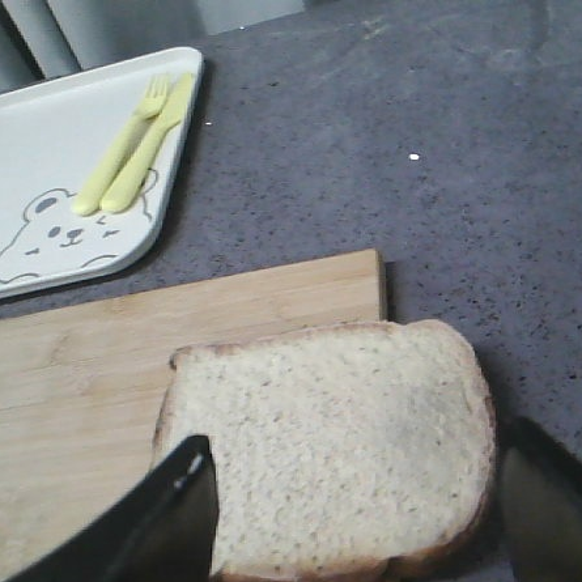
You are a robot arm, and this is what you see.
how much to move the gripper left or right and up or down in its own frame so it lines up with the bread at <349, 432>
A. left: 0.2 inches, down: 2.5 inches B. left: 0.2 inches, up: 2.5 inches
A.

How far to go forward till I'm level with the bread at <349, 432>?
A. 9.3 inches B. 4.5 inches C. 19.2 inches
B.

